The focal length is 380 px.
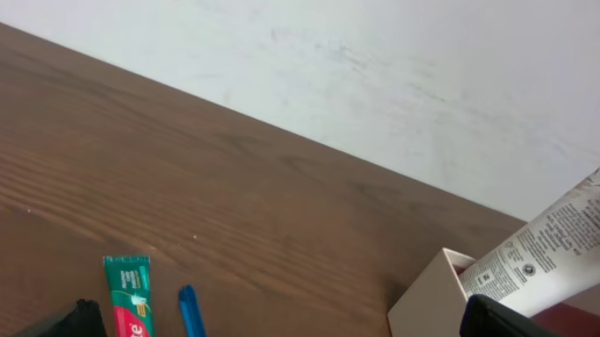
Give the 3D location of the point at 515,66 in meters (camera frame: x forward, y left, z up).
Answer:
(0.585, -0.318, 0.150)

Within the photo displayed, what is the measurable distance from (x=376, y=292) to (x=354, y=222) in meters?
0.111

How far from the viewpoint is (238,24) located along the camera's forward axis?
1.807ft

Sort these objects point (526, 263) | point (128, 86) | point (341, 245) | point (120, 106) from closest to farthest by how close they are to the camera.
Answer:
point (526, 263)
point (341, 245)
point (120, 106)
point (128, 86)

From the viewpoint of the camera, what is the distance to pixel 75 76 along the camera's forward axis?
1.633 ft

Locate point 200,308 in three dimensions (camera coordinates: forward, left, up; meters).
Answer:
(0.283, 0.077, -0.109)

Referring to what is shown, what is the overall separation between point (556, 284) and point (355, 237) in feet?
0.720

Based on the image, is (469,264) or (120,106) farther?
(120,106)

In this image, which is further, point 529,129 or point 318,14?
point 529,129

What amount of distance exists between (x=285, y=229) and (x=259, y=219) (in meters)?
0.030

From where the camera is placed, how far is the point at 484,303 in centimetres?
8.9

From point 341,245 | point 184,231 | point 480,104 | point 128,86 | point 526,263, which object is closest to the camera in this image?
point 526,263

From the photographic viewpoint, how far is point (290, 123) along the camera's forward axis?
2.049 ft

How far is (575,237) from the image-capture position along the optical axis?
0.830 feet

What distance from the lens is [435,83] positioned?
1.951ft

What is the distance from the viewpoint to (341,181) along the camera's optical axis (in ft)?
1.823

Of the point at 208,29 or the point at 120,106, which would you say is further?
the point at 208,29

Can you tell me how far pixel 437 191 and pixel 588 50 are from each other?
290mm

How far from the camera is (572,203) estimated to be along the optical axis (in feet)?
0.850

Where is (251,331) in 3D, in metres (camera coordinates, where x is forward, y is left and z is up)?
(0.285, 0.038, -0.126)

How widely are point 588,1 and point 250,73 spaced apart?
476 millimetres

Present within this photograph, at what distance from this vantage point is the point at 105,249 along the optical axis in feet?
0.956

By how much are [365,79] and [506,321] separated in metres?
0.540
